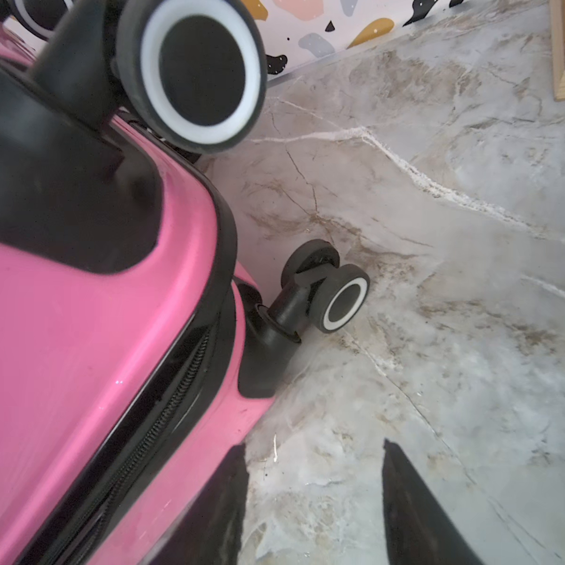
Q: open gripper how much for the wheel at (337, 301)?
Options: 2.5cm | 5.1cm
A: 5.1cm
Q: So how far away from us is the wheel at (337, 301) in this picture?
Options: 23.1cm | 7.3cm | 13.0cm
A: 23.1cm
